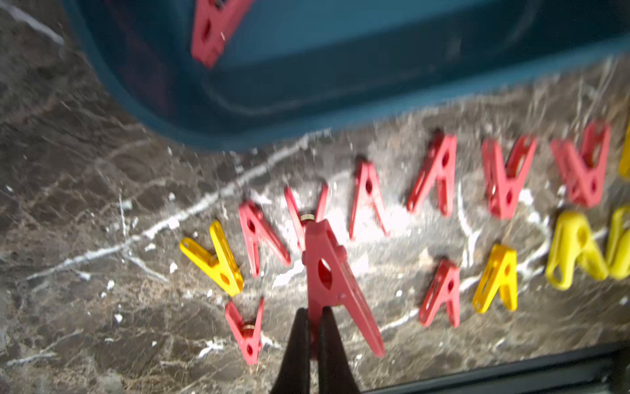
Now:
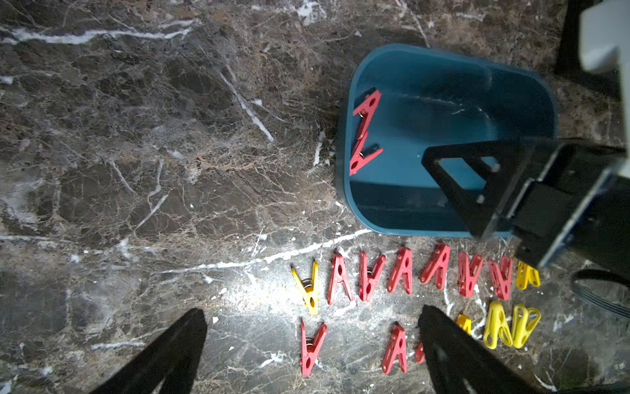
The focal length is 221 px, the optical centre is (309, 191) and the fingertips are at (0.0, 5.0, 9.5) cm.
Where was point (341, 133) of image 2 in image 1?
out of view
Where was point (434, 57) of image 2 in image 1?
out of view
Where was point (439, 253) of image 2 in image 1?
[434, 156]
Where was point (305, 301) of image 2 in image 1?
[214, 279]
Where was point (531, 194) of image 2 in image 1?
out of view
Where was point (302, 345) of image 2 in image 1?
[234, 331]
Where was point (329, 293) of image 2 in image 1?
[252, 259]
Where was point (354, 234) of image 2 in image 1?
[268, 162]
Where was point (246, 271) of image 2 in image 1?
[126, 255]
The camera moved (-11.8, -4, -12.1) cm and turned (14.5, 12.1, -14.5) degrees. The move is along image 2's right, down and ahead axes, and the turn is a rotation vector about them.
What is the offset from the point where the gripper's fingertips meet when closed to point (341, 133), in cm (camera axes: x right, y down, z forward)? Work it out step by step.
Match in image 1: out of view, so can't triangulate
Estimated depth ≈ 22.0 cm
Right of the camera ≈ 3.2 cm
Down from the camera ≈ -5.4 cm
Offset = (right, down, depth) - fingertips = (3.2, -5.4, 22.0) - (0.0, 5.0, 9.5) = (3.2, -10.4, 12.5) cm
Between the fingers? no
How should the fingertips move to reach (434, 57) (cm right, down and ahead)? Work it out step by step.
Match in image 1: out of view, so can't triangulate
Estimated depth ≈ 21.1 cm
Right of the camera ≈ 11.9 cm
Down from the camera ≈ -11.9 cm
Offset = (right, down, depth) - fingertips = (11.9, -11.9, 21.1) - (0.0, 5.0, 9.5) = (11.9, -16.9, 11.6) cm
Between the fingers? no
